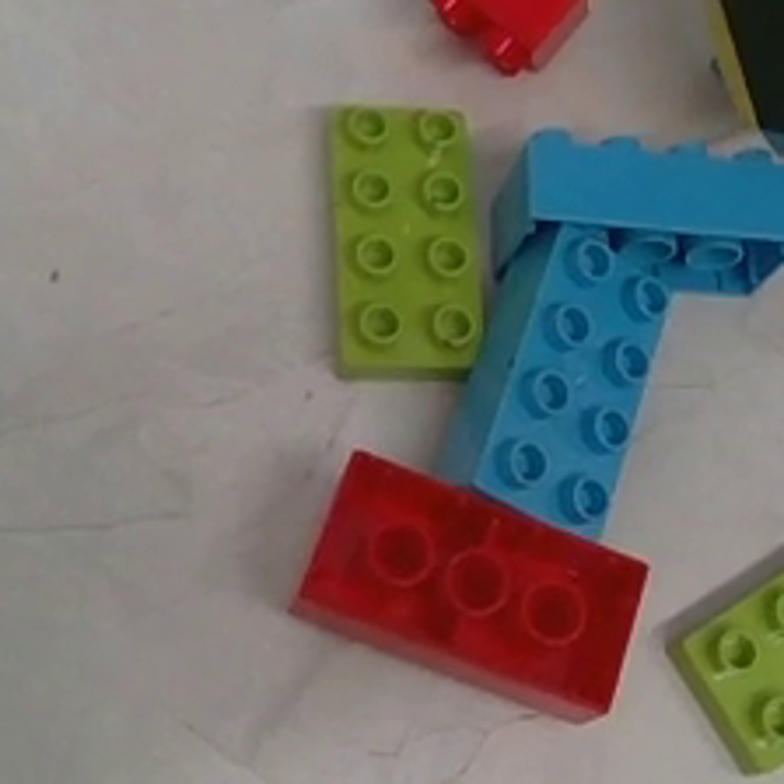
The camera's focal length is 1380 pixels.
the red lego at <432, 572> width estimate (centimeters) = 3.4
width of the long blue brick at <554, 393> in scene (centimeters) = 3.6
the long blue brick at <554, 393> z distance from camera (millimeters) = 281
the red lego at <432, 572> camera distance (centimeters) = 26.8
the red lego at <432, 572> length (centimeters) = 6.3
